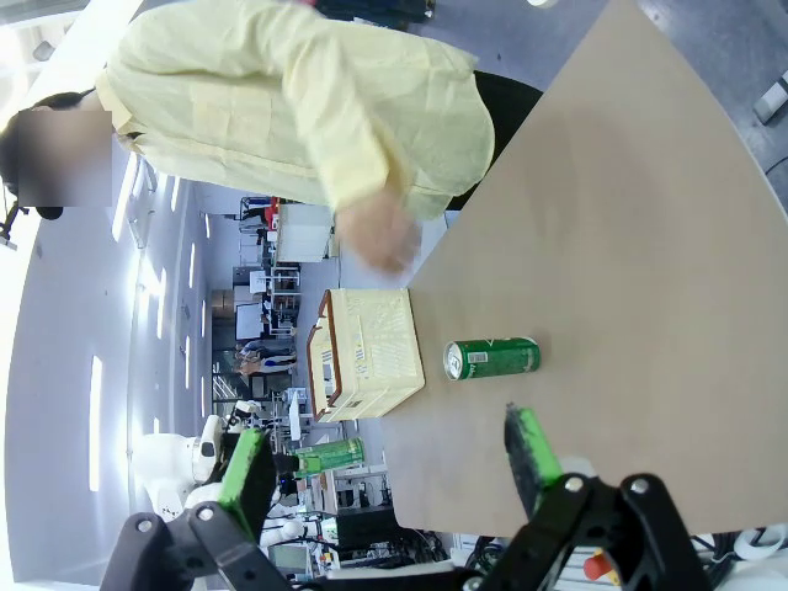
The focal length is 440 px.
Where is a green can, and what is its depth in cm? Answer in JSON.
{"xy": [490, 357], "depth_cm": 57.3}
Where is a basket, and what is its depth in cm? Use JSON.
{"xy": [362, 347], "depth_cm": 98.3}
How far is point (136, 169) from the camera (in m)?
4.038
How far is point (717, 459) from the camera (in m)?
0.331
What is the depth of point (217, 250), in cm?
506.6
